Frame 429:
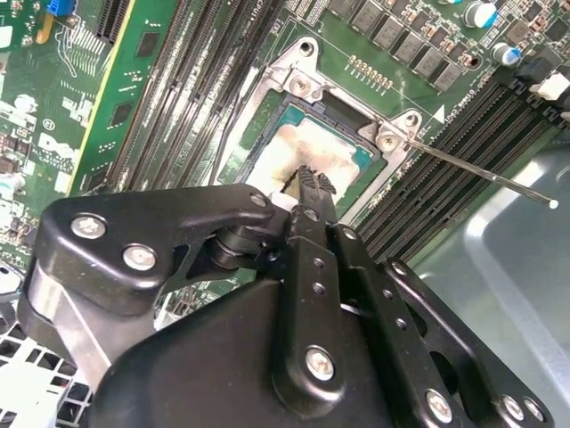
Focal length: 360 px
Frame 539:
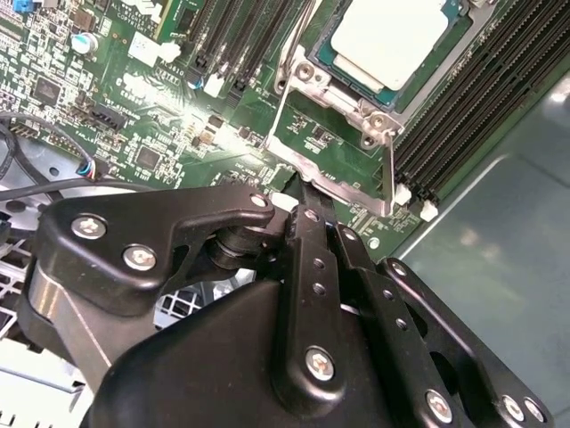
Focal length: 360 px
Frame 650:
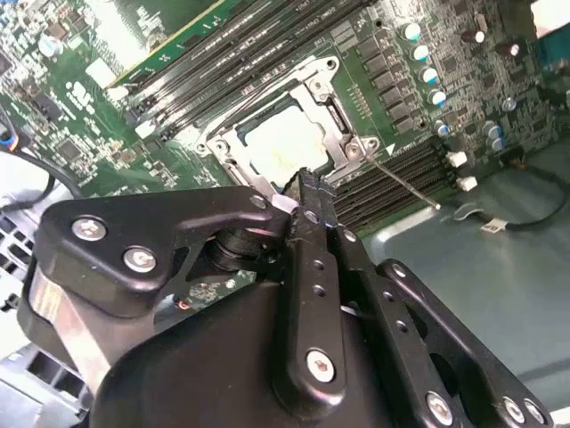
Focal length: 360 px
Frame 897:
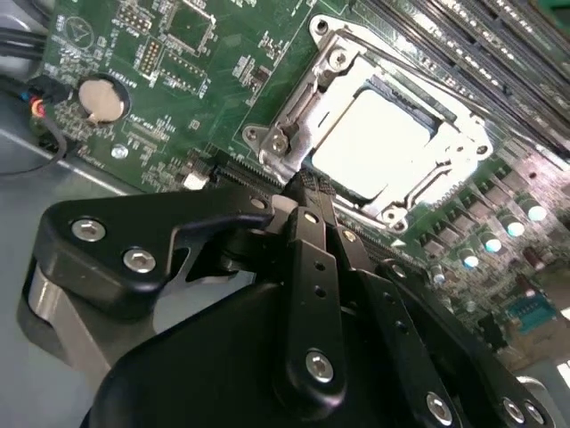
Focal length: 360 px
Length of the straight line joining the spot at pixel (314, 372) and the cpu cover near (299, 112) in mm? 119 millimeters
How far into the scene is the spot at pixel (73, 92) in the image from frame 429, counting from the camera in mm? 151 millimeters
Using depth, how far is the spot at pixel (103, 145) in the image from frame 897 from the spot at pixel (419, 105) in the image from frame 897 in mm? 153 millimeters
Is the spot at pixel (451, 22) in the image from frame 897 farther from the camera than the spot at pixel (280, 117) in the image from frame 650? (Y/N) N
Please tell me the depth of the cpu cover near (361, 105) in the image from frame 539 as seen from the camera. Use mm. 182 millimeters
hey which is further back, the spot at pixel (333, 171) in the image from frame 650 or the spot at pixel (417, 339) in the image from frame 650 The spot at pixel (333, 171) in the image from frame 650
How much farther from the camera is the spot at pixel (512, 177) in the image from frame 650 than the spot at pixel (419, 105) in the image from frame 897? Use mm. 72 millimeters
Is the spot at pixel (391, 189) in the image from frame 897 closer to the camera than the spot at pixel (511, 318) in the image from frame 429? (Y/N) N
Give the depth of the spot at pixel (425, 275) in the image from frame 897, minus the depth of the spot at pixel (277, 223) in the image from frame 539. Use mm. 84 millimeters
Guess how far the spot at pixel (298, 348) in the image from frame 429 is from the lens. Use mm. 62 millimeters
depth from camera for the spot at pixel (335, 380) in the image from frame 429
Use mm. 61 millimeters
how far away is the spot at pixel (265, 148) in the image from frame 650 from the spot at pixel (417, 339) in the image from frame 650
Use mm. 159 millimeters
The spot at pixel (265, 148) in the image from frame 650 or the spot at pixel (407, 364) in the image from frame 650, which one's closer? The spot at pixel (407, 364) in the image from frame 650
